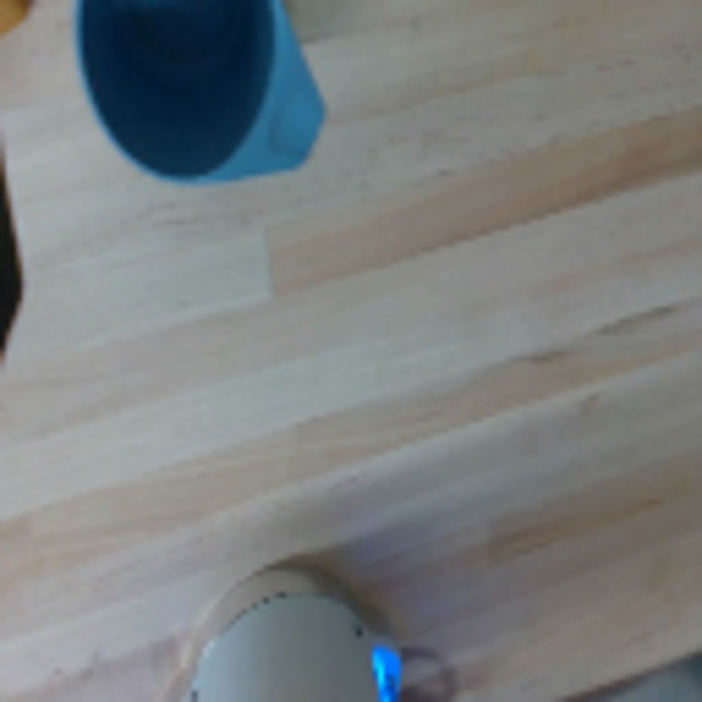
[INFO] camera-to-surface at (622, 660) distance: 60.6 cm
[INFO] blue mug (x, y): (194, 85)
